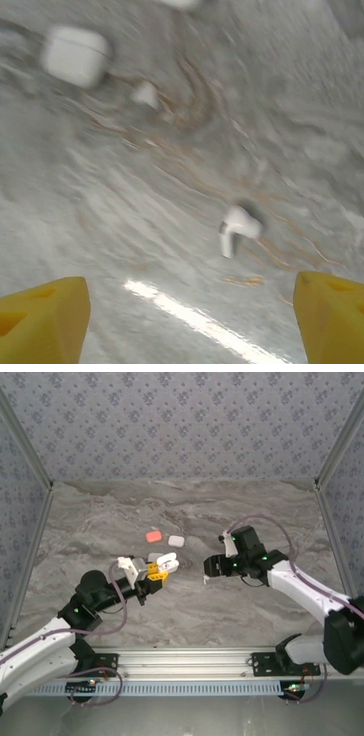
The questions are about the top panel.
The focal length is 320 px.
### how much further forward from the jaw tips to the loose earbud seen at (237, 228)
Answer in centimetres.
About 8.6 centimetres.

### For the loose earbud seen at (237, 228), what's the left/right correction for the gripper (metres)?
0.029 metres right.

